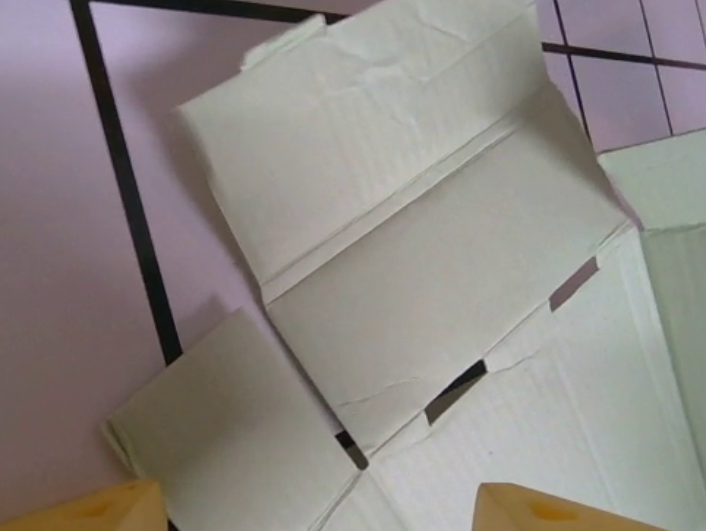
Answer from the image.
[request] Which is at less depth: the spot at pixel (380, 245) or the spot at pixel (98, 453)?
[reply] the spot at pixel (98, 453)
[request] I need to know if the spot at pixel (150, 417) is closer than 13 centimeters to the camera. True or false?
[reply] true
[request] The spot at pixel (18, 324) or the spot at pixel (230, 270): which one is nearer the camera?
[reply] the spot at pixel (18, 324)
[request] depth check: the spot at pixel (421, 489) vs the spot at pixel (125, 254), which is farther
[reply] the spot at pixel (421, 489)
